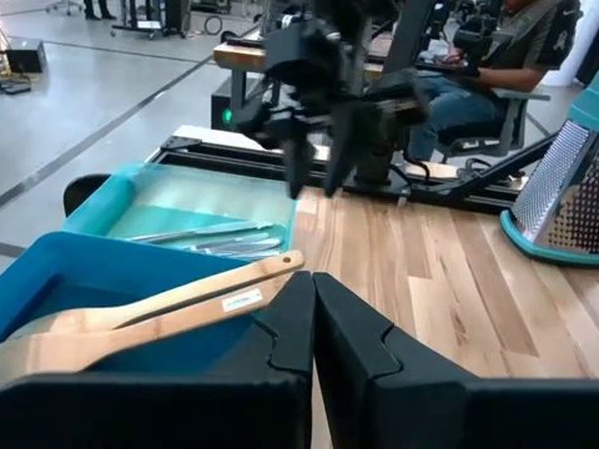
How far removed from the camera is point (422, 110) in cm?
35.1

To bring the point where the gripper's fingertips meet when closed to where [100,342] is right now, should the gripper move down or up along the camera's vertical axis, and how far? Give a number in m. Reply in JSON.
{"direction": "down", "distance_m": 0.086}

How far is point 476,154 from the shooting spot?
2064 mm

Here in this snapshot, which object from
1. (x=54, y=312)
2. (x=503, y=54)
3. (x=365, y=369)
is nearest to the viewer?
(x=365, y=369)

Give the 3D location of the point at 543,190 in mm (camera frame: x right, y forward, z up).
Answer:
(344, 590, 49)

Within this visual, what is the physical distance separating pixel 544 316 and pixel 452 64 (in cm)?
150.5

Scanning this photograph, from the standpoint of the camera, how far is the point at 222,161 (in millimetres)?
730

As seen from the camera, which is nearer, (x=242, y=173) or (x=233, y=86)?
(x=242, y=173)

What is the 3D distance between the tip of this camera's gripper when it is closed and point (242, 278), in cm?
29.7

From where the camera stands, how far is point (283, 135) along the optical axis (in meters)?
0.392

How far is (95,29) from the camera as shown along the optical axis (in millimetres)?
5501

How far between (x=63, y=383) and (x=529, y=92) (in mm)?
2312

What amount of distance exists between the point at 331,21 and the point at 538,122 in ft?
12.641

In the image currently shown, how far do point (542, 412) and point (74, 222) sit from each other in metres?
0.507

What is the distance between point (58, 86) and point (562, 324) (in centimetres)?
437.1

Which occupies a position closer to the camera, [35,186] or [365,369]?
[365,369]

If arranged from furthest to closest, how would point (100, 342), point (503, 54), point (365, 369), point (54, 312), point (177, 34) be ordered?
1. point (177, 34)
2. point (503, 54)
3. point (54, 312)
4. point (100, 342)
5. point (365, 369)

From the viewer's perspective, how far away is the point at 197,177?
623 mm

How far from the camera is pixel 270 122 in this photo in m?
0.392

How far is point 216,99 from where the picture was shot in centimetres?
228.4

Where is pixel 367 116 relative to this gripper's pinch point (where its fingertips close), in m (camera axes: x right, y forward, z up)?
(0.055, 0.246, 0.114)

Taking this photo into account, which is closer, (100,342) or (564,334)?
(100,342)

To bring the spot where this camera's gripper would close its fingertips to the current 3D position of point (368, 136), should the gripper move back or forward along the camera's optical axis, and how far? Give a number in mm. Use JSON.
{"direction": "forward", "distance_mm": 258}

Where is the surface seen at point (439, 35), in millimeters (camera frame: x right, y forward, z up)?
(627, 1856, 851)

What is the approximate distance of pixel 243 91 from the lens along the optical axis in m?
1.763

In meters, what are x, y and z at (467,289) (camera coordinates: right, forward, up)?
(0.217, 0.539, -0.085)

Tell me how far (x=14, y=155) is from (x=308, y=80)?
114.00 inches
